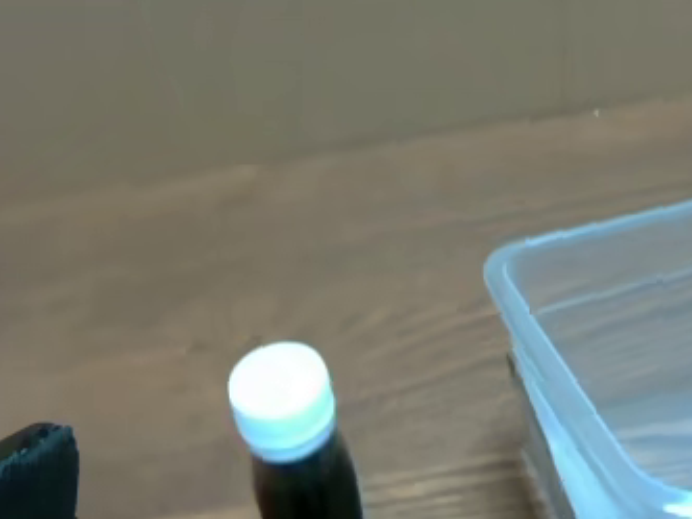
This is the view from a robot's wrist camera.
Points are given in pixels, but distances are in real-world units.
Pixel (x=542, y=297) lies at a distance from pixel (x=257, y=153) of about 383 millimetres.
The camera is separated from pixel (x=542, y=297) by 283 millimetres.
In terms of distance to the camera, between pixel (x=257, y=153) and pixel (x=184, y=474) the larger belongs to pixel (x=257, y=153).
